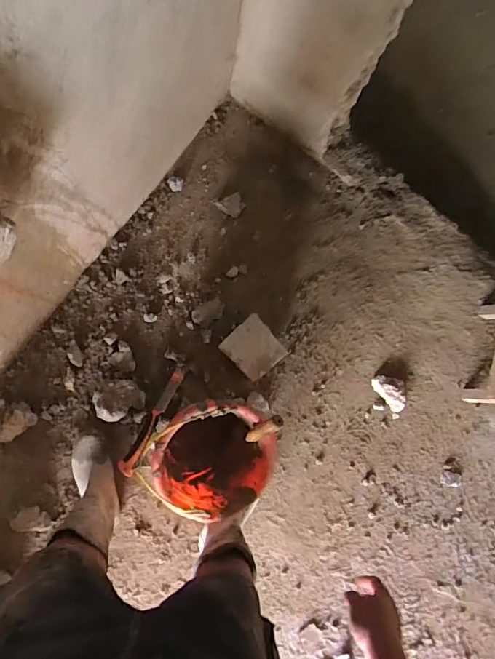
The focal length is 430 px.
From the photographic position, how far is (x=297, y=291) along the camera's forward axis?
4.178 ft

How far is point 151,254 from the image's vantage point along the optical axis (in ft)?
4.01

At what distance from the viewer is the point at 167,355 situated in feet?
3.90

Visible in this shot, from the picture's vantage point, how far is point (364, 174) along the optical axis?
130.7 centimetres

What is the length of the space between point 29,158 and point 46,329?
59.1 cm

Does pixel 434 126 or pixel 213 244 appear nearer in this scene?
pixel 213 244

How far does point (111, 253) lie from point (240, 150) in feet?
1.59

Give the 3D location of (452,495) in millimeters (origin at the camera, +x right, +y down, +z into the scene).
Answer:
(607, 493, 1278)

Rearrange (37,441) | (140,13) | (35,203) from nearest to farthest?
(140,13) → (35,203) → (37,441)

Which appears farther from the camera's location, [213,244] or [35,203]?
[213,244]

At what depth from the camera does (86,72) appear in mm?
666

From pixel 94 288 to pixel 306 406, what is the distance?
0.68 meters

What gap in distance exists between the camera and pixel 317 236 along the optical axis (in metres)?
1.30

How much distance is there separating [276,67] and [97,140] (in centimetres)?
55.1

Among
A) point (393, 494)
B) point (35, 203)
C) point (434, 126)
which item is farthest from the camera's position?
point (434, 126)

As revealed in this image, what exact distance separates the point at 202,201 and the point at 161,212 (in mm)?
123

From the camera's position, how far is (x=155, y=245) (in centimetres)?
122.3

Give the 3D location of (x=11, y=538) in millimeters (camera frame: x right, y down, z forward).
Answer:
(-600, 532, 1097)

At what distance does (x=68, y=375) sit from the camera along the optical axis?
44.95 inches

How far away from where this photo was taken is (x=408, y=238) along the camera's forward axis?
135.2 cm

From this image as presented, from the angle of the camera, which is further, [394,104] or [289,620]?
[394,104]

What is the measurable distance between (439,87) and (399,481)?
1562 mm

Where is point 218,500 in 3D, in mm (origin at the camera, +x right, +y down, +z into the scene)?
(-70, 415, 1044)
